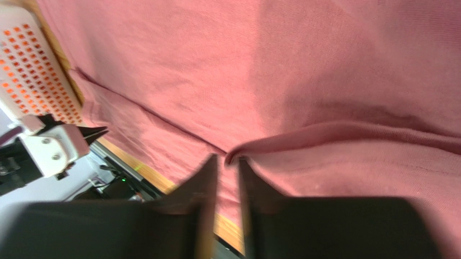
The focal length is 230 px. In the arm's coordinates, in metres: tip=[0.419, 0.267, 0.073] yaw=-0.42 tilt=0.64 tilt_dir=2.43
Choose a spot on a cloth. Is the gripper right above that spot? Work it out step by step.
Cloth: at (308, 85)
Where the gripper would land: (268, 112)
Error right in the picture ≈ 0.026 m
Error up in the picture ≈ 0.033 m
Picture right, in the arm's axes = (cos(yaw), sin(yaw)) = (cos(-0.42), sin(-0.42)) = (0.913, -0.408)
Picture up, in the arm's axes = (-sin(yaw), cos(yaw)) = (0.408, 0.913)
Move = error right × picture right + error up × picture up = 0.026 × (0.913, -0.408) + 0.033 × (0.408, 0.913) = (0.037, 0.020) m
Target = tip + move = (0.419, 0.267) + (0.037, 0.020) = (0.456, 0.287) m
Distance to move = √(0.037² + 0.020²) = 0.042 m
Lined up (within 0.02 m)? 0.042 ≥ 0.02, so no
